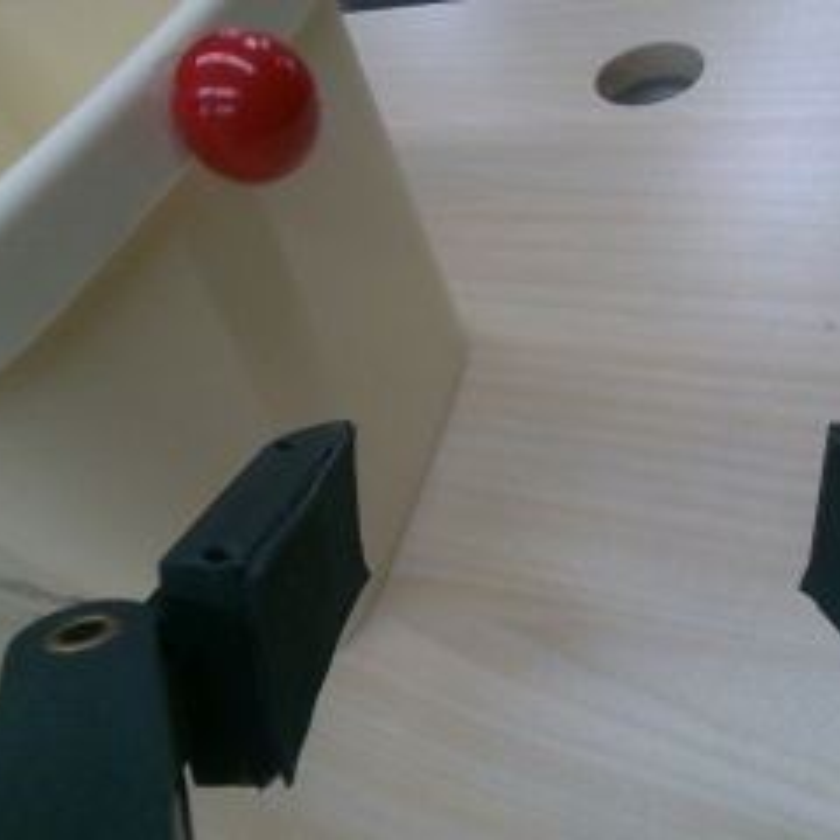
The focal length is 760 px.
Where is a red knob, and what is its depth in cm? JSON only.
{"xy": [246, 110], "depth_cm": 12.9}
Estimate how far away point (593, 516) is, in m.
0.23
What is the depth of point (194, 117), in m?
0.13
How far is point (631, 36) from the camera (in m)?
0.37
